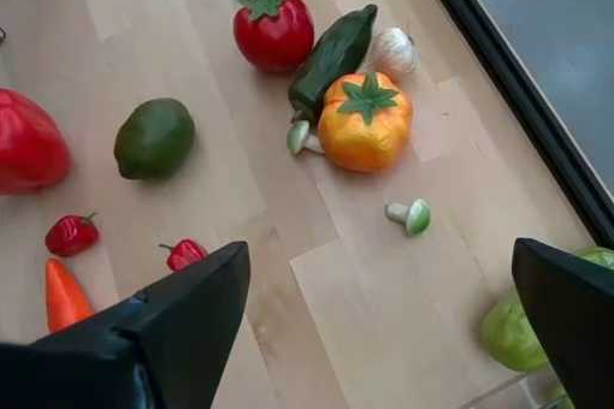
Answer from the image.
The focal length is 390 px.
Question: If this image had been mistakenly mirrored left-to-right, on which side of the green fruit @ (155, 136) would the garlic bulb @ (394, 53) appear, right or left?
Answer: left

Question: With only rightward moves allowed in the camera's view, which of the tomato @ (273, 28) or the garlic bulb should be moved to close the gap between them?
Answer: the tomato

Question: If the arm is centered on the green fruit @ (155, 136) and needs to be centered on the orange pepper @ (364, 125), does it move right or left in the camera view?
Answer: right

